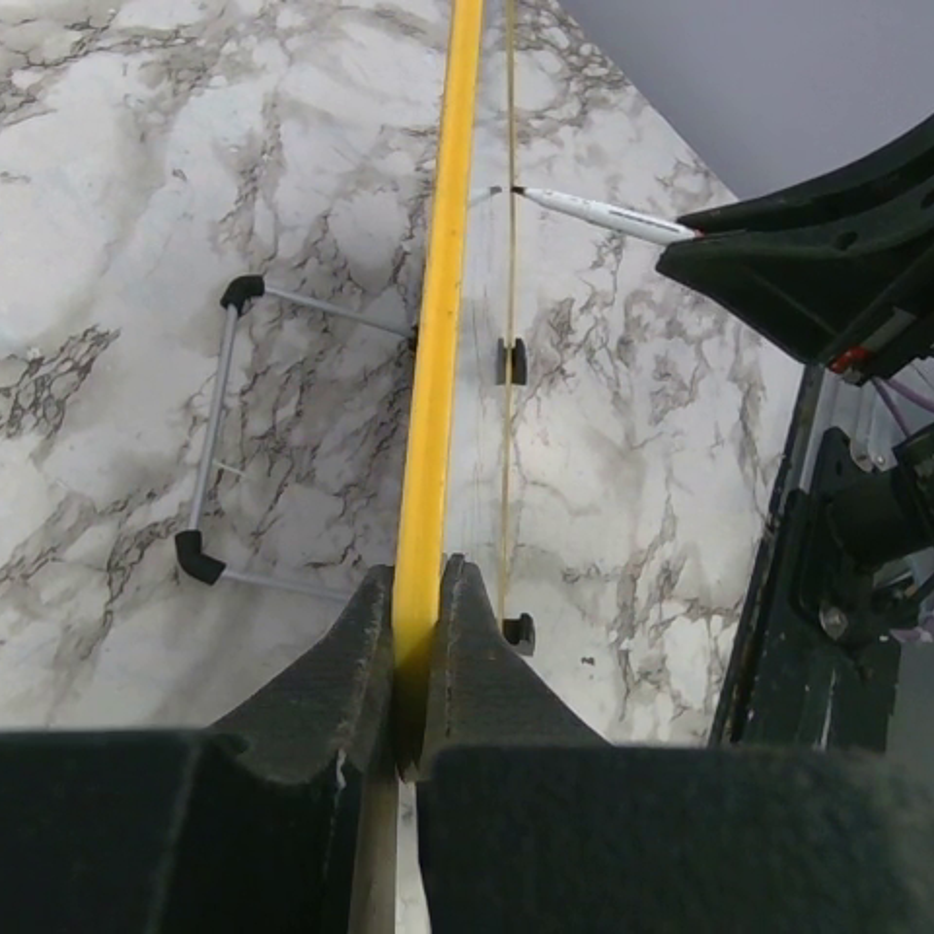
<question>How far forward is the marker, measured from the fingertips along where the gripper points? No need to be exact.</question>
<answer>Around 238 mm to go.</answer>
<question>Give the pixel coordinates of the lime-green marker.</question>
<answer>I don't see any lime-green marker in this image.</answer>
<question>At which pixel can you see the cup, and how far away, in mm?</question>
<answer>I don't see any cup in this image.</answer>
